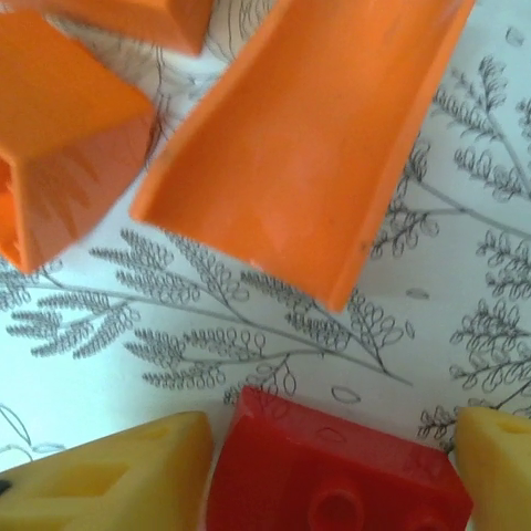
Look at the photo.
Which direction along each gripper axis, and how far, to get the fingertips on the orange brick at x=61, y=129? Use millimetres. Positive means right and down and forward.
-45, -62, +4
